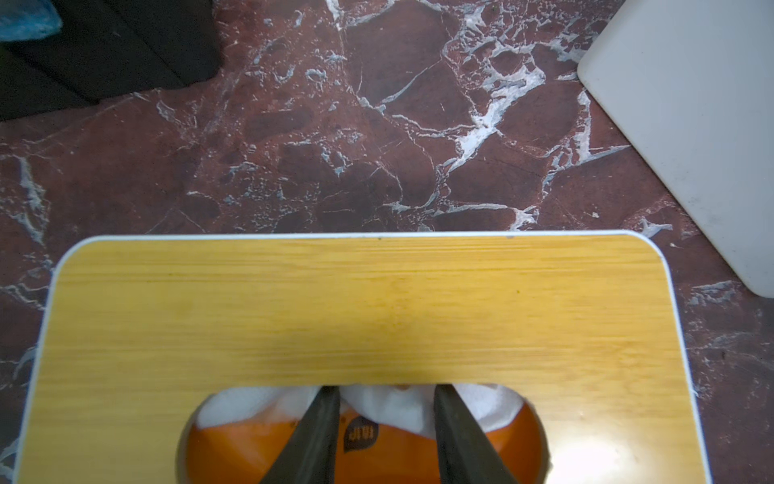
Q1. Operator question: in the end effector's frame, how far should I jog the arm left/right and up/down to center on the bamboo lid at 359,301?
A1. Move 0.9 cm left and 3.1 cm up.

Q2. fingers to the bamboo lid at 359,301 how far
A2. About 3.3 cm straight-line.

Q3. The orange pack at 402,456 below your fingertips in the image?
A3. Yes.

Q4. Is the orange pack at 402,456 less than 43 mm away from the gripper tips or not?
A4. yes

